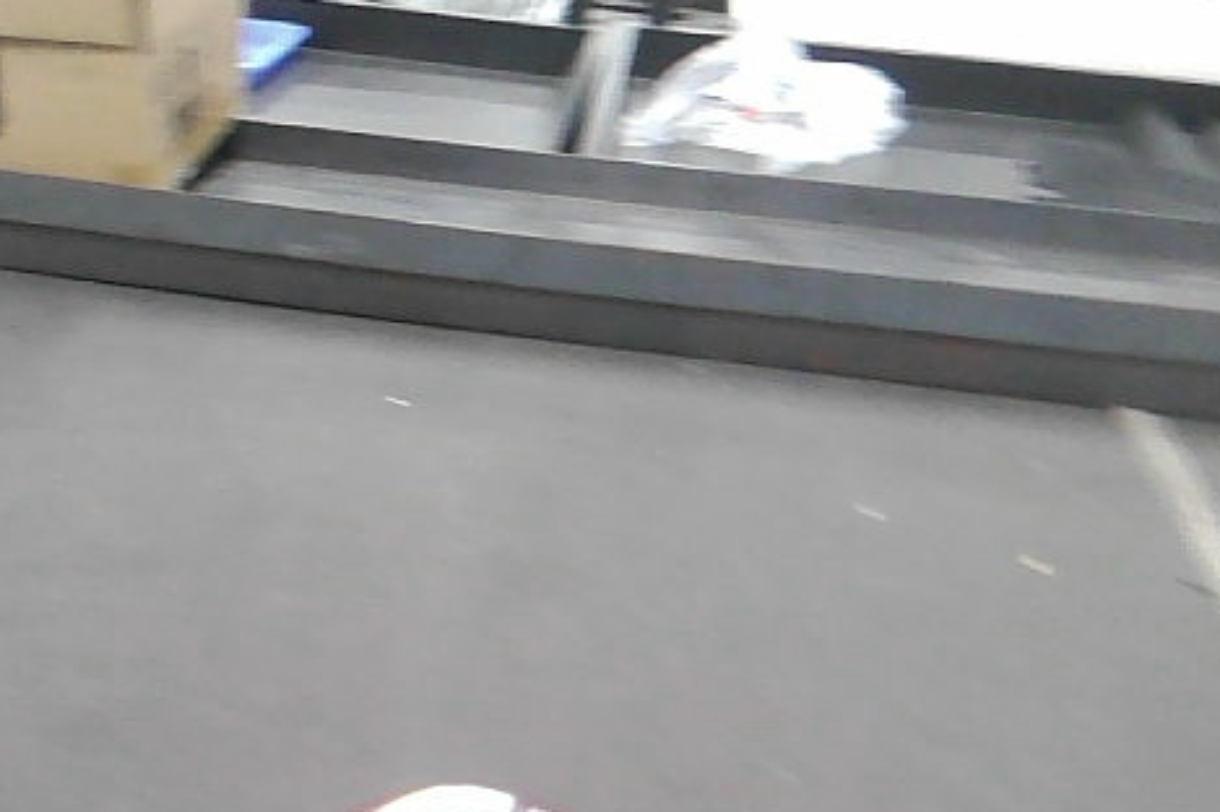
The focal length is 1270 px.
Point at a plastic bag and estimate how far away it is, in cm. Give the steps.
Position in the image: (745, 94)
Endpoints: (660, 81), (903, 124)
Apparent span = sqrt((903 - 660)^2 + (124 - 81)^2) = 247 px
Real span: about 29.4 cm
Distance from the camera = focal length * real span / apparent span = 1270 * 29.4 / 247 = 151.2 cm
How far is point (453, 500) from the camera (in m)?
0.752
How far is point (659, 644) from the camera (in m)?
0.655
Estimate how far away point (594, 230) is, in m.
1.070
